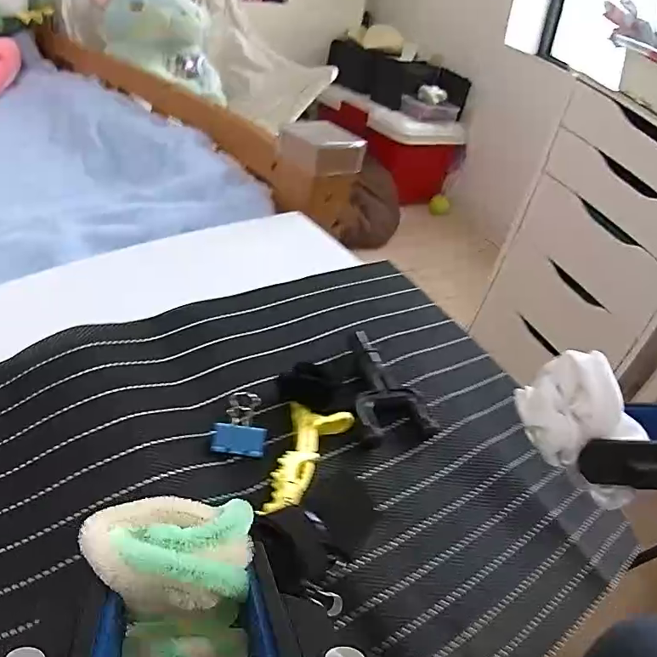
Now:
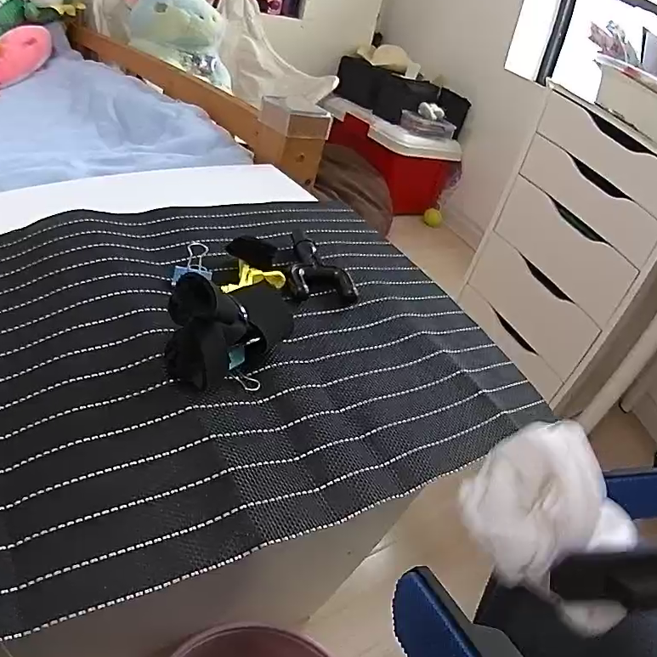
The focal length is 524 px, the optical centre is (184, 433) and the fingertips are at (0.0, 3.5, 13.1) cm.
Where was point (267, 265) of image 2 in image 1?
[329, 406]
